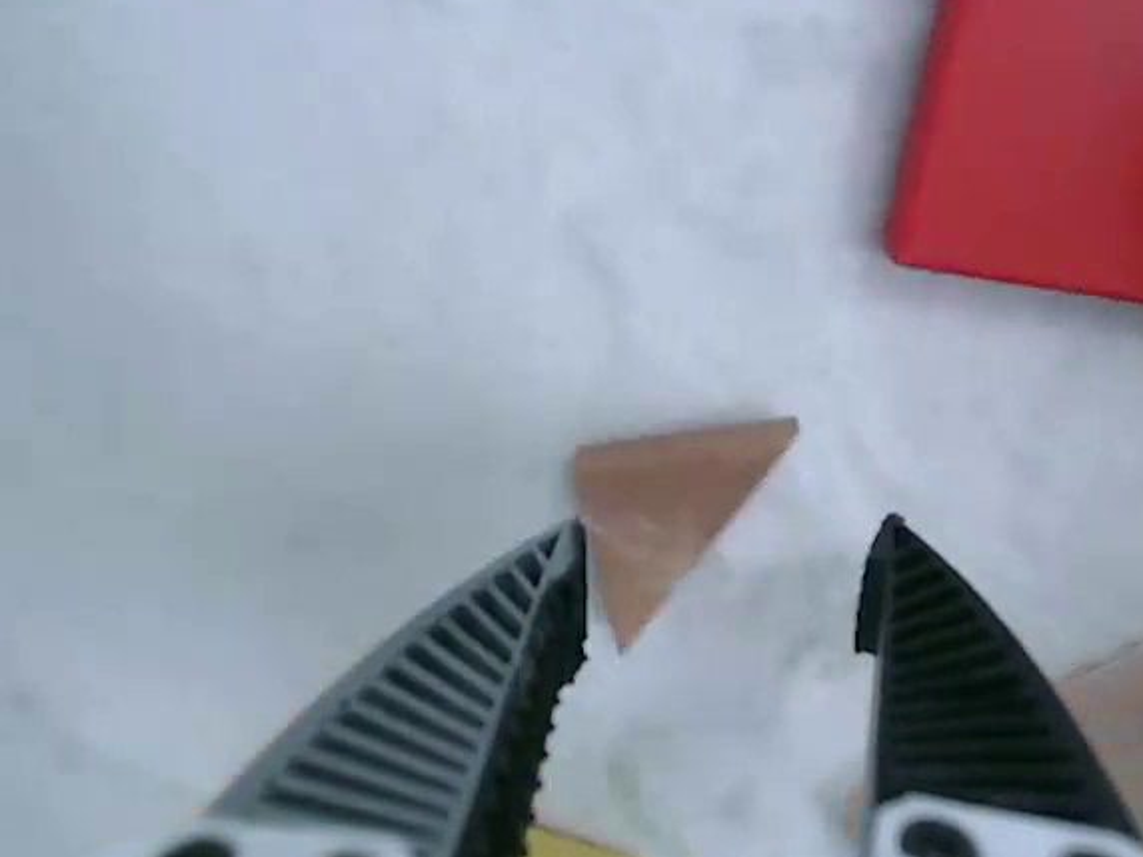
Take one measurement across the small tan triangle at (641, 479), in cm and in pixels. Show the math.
Real size ~ 2.5 cm
Edges: (595, 443), (712, 536)
Apparent size = sqrt((712 - 595)**2 + (536 - 443)**2) = 149 px
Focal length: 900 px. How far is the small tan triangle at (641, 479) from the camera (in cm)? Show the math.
Depth = focal length * real size / apparent size = 900 * 2.5 / 149 = 15.1 cm
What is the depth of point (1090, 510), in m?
0.146
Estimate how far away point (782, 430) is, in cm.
14.1
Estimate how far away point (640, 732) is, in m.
0.164
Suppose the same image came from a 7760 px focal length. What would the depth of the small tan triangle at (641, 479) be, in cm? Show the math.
Depth = focal length * real size / apparent size = 7760 * 2.5 / 149 = 130.2 cm
